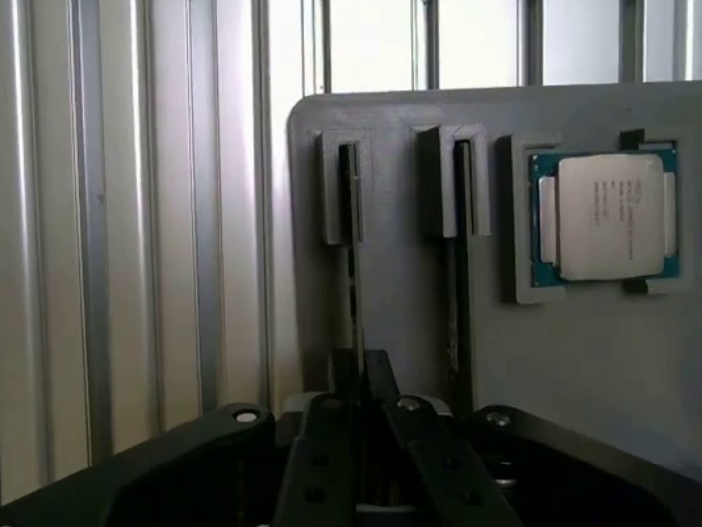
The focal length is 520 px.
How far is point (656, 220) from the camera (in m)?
0.17
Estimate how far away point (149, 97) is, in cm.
18.1
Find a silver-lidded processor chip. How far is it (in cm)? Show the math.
Position in the image: (610, 195)
Opposite edges: (610, 154), (610, 279)
Size in the image = 279 − 154 = 125 px
Physical size ≈ 4.2 cm
Distance = focal length × physical size ÷ size in the image = 520 × 4.2 ÷ 125 = 17.5 cm
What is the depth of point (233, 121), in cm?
18.3
